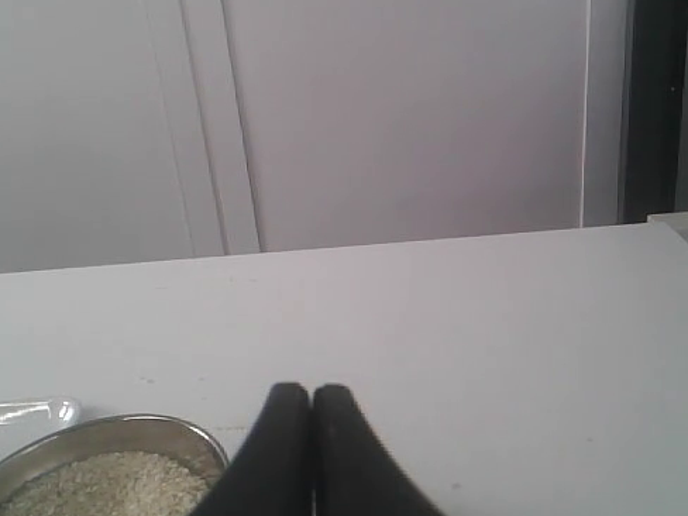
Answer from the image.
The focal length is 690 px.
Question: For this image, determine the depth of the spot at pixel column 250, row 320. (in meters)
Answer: 0.621 m.

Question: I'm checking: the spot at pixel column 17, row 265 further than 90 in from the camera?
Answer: Nope.

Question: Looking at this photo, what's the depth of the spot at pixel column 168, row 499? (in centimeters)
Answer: 34.6 cm.

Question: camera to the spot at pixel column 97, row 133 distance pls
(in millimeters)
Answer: 1123 mm.

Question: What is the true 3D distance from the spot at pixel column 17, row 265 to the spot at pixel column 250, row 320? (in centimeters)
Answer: 79.4 cm.

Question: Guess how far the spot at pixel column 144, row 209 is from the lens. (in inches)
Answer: 46.2 in.

